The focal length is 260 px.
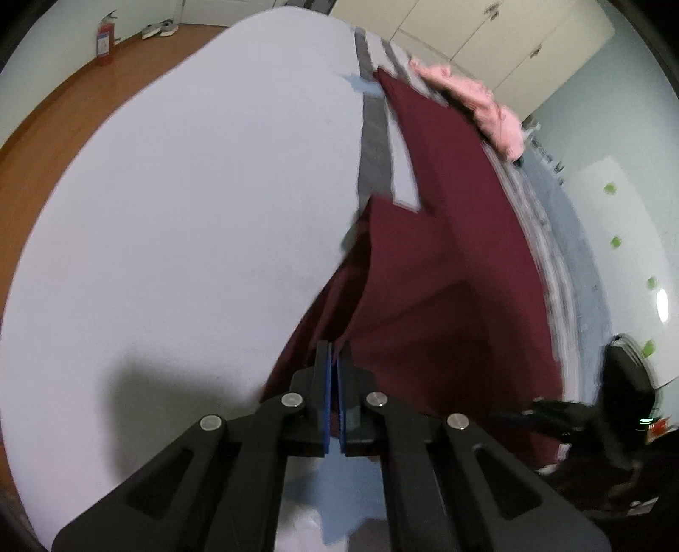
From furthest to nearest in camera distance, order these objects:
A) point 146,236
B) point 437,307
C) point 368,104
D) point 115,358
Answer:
point 368,104 > point 437,307 > point 146,236 > point 115,358

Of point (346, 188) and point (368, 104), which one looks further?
point (368, 104)

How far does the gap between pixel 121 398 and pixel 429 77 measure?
3.044 ft

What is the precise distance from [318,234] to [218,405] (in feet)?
0.537

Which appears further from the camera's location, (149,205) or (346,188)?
(346,188)

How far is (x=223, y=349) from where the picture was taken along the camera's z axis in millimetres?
167

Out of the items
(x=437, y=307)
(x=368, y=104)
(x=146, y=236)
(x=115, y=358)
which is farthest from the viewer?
(x=368, y=104)

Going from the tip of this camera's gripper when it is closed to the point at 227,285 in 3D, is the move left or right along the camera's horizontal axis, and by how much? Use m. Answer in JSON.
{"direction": "left", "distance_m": 0.079}

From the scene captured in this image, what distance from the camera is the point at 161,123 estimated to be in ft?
0.685

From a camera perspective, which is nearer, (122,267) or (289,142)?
(122,267)

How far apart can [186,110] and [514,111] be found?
223.5 centimetres

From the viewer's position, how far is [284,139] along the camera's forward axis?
0.868ft

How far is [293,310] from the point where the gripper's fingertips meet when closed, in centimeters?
7.6

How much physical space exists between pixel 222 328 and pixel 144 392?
0.076 m

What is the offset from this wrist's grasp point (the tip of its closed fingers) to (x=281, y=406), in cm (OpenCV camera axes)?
(-1.8, 0.7, -5.0)

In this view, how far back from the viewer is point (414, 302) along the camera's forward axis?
213 mm

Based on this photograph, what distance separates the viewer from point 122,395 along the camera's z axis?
0.123 metres

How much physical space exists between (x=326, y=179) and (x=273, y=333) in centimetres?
17.0

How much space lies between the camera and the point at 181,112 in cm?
22.5

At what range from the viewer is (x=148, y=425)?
0.124 metres

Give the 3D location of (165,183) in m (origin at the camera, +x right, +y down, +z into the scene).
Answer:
(-0.153, -0.090, 0.190)

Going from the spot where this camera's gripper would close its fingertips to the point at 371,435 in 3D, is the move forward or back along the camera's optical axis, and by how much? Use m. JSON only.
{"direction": "back", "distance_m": 0.057}

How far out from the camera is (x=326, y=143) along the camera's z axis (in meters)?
0.289

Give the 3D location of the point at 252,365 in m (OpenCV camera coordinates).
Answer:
(-0.057, 0.057, 0.171)

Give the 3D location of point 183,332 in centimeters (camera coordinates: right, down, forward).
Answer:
(-10.5, 3.4, 16.0)

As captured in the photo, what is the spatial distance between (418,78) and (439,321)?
0.758 metres

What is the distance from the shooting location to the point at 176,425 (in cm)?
13.3
